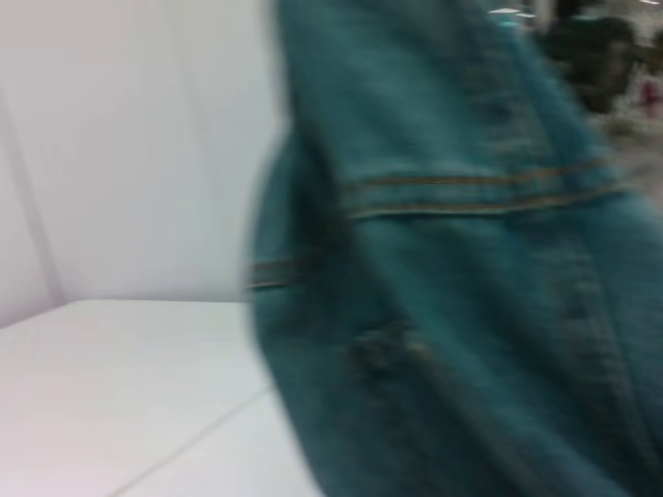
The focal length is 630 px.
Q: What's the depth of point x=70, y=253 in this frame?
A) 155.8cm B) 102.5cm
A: B
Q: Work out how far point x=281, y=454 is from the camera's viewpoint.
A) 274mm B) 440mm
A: B
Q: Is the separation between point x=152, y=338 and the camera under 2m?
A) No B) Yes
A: B
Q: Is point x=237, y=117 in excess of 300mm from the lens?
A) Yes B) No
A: A
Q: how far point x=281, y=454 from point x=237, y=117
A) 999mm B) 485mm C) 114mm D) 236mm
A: B
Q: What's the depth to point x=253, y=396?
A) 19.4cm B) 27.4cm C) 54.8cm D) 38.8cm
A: C
